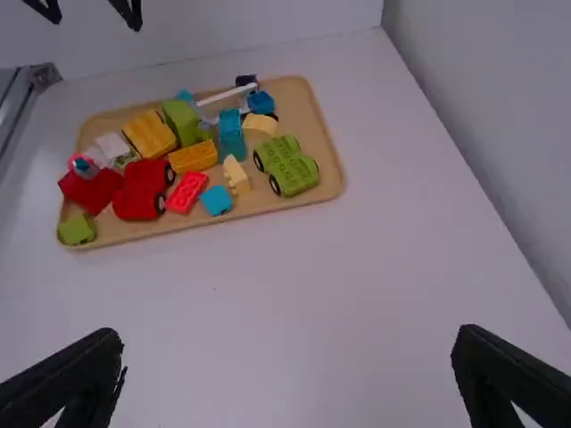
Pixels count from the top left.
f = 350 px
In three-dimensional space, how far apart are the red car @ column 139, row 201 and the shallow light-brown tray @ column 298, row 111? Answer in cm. Best guess: 27.3 centimetres.
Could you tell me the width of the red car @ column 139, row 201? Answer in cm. Maybe 5.9 centimetres.
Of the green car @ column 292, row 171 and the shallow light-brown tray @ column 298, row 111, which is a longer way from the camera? That's the shallow light-brown tray.
